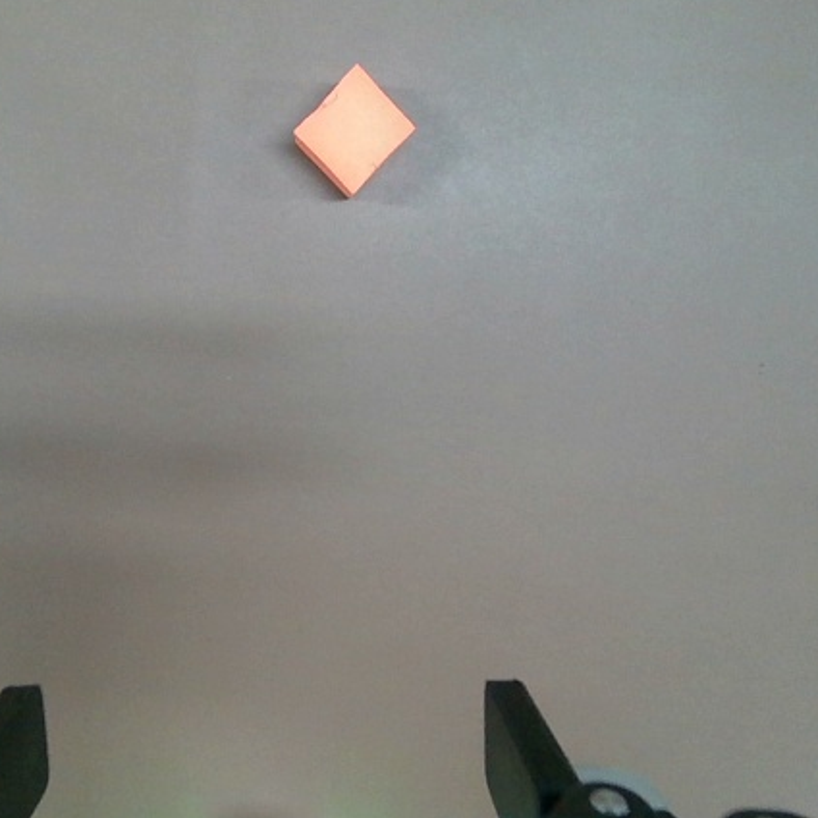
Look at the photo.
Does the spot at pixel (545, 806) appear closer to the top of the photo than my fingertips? no
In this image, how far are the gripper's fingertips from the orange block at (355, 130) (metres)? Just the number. 0.442
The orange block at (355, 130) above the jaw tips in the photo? yes
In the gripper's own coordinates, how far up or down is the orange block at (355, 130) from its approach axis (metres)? 0.220 up
